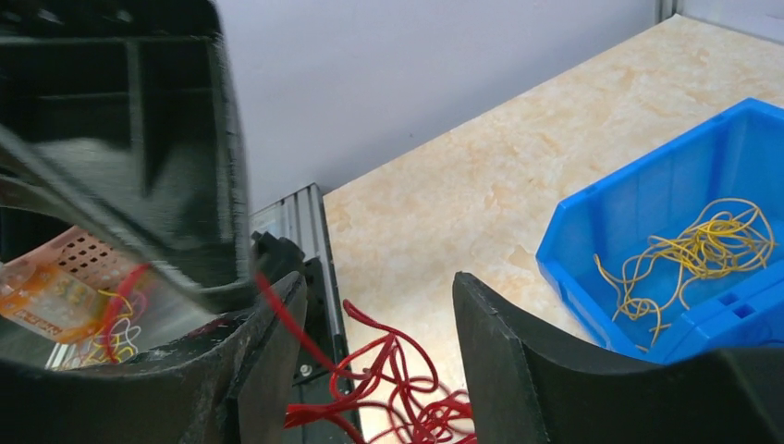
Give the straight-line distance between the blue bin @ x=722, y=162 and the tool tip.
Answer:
42.5 cm.
